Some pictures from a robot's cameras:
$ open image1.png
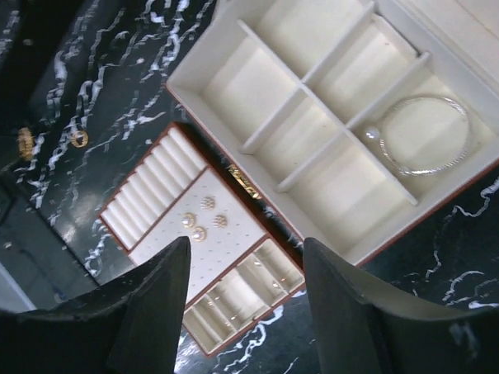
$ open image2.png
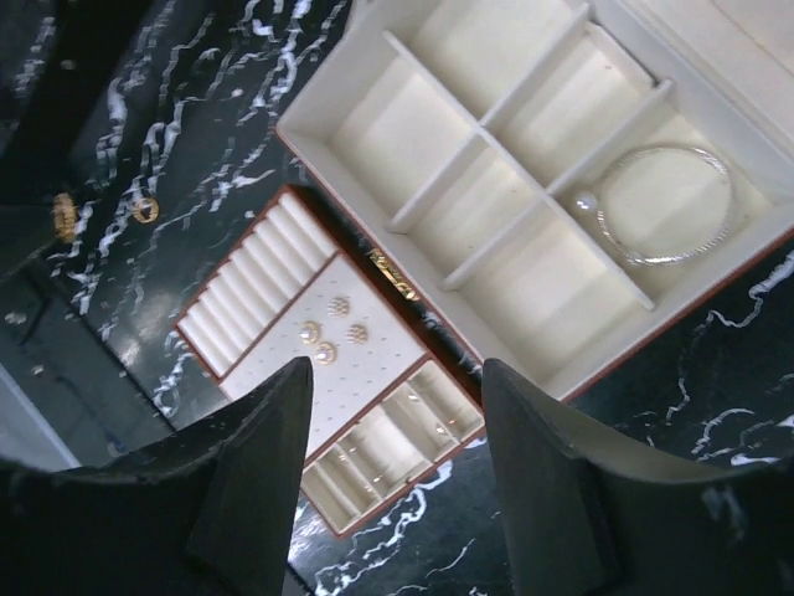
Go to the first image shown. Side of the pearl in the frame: right.
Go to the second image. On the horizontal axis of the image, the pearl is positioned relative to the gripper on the right.
